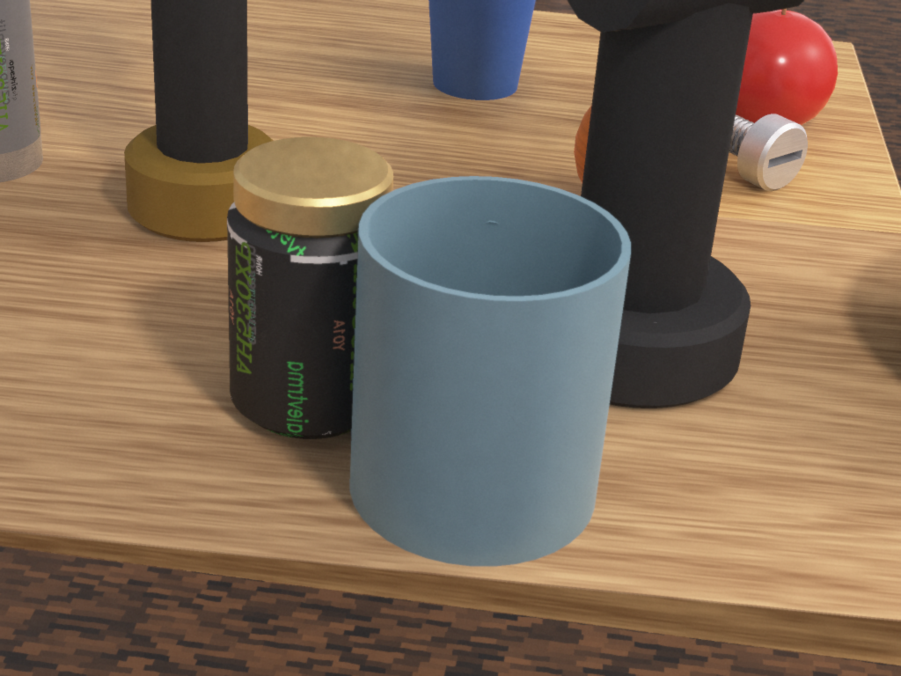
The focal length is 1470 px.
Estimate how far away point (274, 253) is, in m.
0.511
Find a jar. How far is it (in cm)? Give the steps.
Position in the image: (297, 281)
Opposite edges: (270, 431), (320, 137)
Apparent size = √((320 − 270)² + (431 − 137)²) = 298 px
True size ≈ 11.0 cm
Distance = focal length × true size / apparent size = 1470 × 11.0 / 298 = 54.3 cm
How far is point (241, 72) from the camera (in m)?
0.671
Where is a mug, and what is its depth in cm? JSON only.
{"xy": [482, 371], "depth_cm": 45.9}
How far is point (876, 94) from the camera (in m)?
3.015
